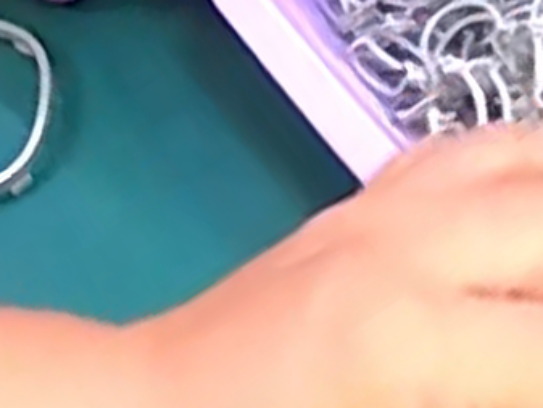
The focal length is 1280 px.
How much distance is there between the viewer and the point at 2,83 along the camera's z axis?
37.7 centimetres

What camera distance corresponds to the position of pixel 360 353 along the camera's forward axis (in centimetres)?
21.9

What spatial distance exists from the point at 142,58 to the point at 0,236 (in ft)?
0.236

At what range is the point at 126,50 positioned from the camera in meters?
0.391

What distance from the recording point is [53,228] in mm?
370

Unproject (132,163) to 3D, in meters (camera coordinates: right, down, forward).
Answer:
(-0.042, -0.012, 0.385)

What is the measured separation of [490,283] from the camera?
0.765ft

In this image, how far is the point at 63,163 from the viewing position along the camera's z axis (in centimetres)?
37.0

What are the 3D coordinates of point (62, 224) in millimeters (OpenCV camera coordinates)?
(-61, 6, 371)

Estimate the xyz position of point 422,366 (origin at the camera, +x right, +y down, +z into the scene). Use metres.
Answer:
(0.025, 0.027, 0.218)

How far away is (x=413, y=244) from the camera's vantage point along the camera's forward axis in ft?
0.764

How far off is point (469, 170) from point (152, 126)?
163mm

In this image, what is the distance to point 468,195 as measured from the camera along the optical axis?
243mm

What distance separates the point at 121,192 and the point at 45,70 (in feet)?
0.140

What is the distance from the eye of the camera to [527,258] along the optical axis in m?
0.236

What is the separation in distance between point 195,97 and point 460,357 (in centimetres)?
20.2
